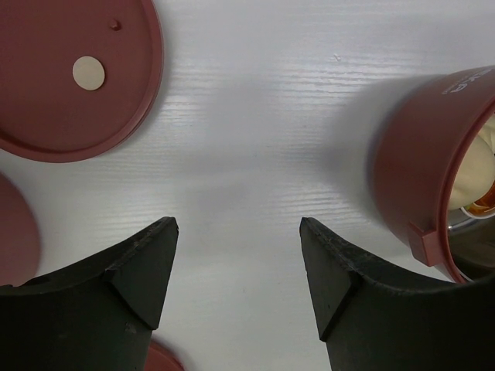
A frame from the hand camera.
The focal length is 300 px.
**fingertips to the red lid at (19,235) under 34 centimetres? Format: JSON**
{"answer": true}

**fingertips to the dark-red round lid at (56,120) under 30 centimetres? Format: JSON**
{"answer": true}

